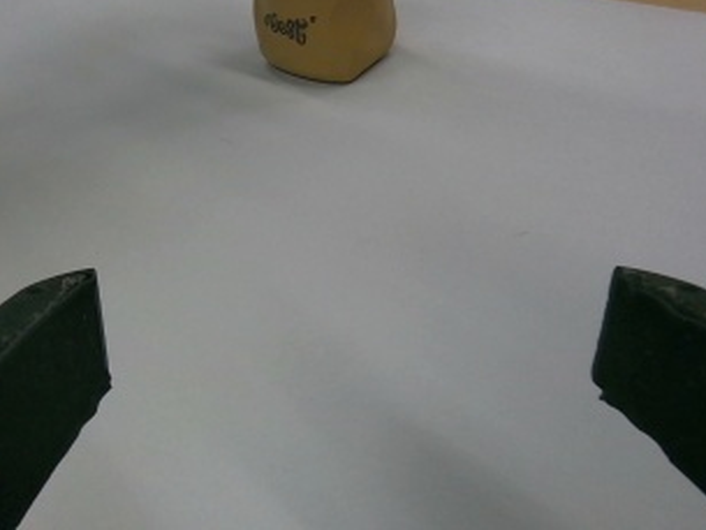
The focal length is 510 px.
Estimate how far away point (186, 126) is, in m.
0.284
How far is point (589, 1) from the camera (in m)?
0.323
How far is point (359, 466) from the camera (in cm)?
14.3
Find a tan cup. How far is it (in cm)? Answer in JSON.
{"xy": [325, 15], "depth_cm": 26.3}
